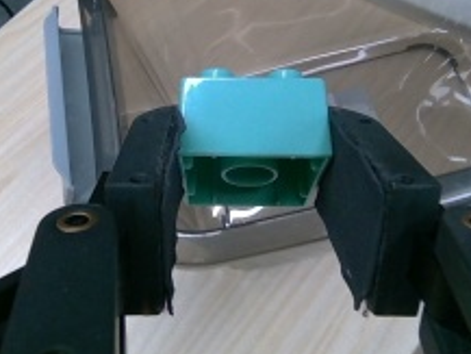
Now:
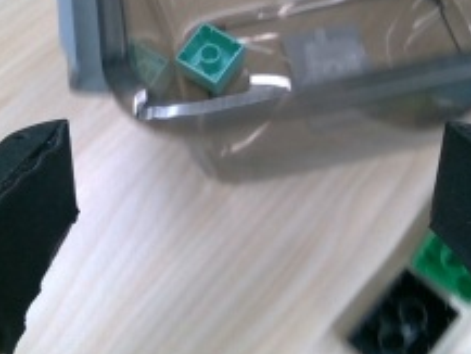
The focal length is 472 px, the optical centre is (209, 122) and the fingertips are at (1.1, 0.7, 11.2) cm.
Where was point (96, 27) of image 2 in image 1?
[89, 126]
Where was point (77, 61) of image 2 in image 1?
[71, 177]
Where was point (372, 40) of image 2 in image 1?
[384, 104]
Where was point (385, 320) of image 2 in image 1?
out of view
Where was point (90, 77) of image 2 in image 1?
[84, 190]
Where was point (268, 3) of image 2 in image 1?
[271, 67]
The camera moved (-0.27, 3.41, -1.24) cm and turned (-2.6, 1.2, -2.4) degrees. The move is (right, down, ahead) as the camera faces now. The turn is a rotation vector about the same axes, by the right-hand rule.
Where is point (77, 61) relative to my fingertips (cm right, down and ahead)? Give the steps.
Match in image 1: (71, 177)
Lens distortion: small
Without the rotation = (71, 177) rotated by (2.6, -1.2, 2.4) degrees = (59, 150)
Disparity in y = 150 − 61 = 89 px
Pixels from centre = 150 − 122 = 28 px
Depth = (focal length × move down − pixels from centre × move ahead) / disparity = (472 × 3.41 − 28 × (-1.24)) / 89 = (1609.52 − (-34.72)) / 89 = 1644.24 / 89 = 18.5 cm
Right of the camera = (x − centre x) × depth / focal length = (77 − 209) × 18.5 / 472 = -5.2 cm
Down from the camera = (y − centre y) × depth / focal length = (61 − 122) × 18.5 / 472 = -2.4 cm
Offset = (right, down, depth) − fingertips = (-5.2, -2.4, 18.5) − (1.1, 0.7, 11.2) = (-6.3, -3.1, 7.3) cm
Would closing now pinch that exact spot? no
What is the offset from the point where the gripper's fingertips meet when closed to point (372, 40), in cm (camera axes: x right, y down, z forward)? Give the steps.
Match in image 1: (384, 104)
Lens distortion: small
Without the rotation = (384, 104) rotated by (2.6, -1.2, 2.4) degrees = (374, 90)
Disparity in y = 90 − 40 = 50 px
Pixels from centre = 90 − 122 = -32 px
Depth = (focal length × move down − pixels from centre × move ahead) / disparity = (472 × 3.41 − (-32) × (-1.24)) / 50 = (1609.52 − 39.68) / 50 = 1569.84 / 50 = 31.4 cm
Right of the camera = (x − centre x) × depth / focal length = (372 − 209) × 31.4 / 472 = 10.8 cm
Down from the camera = (y − centre y) × depth / focal length = (40 − 122) × 31.4 / 472 = -5.5 cm
Offset = (right, down, depth) − fingertips = (10.8, -5.5, 31.4) − (1.1, 0.7, 11.2) = (9.7, -6.2, 20.2) cm
Would closing now pinch that exact spot? no
